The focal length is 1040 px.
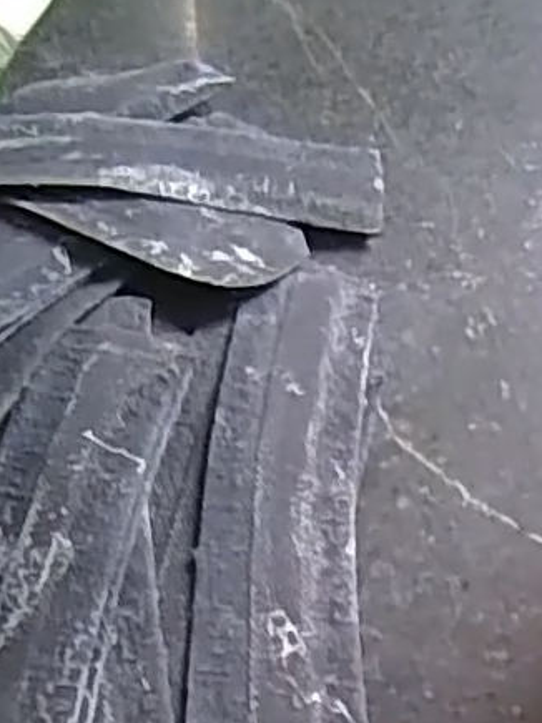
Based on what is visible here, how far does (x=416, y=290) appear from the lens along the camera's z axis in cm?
27.3

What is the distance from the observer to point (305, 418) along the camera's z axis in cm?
23.9

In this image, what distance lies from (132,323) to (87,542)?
0.199ft

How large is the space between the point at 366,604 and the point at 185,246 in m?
0.103

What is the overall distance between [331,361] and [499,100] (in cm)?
11.8

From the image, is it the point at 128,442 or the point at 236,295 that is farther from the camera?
the point at 236,295

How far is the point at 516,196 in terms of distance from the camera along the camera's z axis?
0.293 meters

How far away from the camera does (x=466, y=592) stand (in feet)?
0.717

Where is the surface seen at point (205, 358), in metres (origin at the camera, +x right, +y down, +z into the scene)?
(-0.016, -0.001, 0.250)

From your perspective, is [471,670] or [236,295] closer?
[471,670]

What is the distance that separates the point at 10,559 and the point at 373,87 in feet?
0.621

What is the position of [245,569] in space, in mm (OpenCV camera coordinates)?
(-5, 44, 215)

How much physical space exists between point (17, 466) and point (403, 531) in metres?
0.086

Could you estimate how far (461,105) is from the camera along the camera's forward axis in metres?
0.319

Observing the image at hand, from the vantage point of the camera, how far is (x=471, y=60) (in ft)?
1.092

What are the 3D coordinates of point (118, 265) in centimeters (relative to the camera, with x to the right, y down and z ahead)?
(-3.8, -2.4, 26.2)

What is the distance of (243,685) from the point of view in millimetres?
199

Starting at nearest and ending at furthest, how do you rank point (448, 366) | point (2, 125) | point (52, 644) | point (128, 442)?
point (52, 644), point (128, 442), point (448, 366), point (2, 125)

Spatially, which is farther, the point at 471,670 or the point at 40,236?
the point at 40,236

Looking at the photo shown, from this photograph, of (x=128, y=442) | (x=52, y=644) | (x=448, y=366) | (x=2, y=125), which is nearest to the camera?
(x=52, y=644)

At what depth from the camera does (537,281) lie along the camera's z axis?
0.273m

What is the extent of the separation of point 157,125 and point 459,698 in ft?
0.590

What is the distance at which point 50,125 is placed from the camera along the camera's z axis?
0.961 feet
